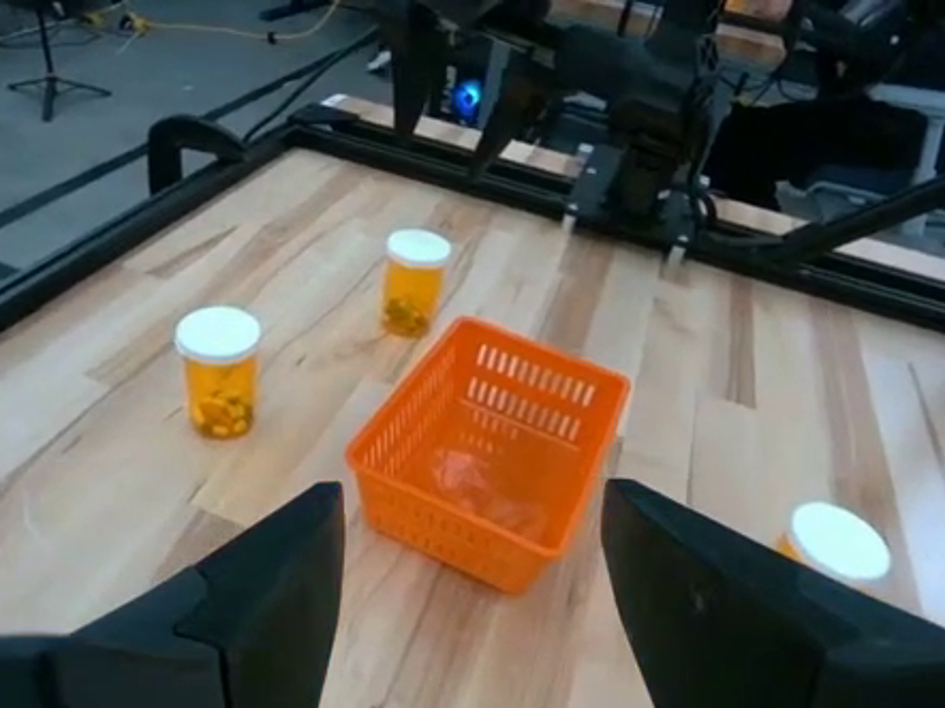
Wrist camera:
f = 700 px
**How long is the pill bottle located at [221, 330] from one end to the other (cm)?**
7.6 centimeters

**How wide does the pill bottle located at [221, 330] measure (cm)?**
3.8 centimeters

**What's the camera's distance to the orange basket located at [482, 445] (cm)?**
43.1 centimeters

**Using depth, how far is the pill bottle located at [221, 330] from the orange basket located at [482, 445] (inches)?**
6.7 inches

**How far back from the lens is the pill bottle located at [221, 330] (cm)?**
38.0 centimeters

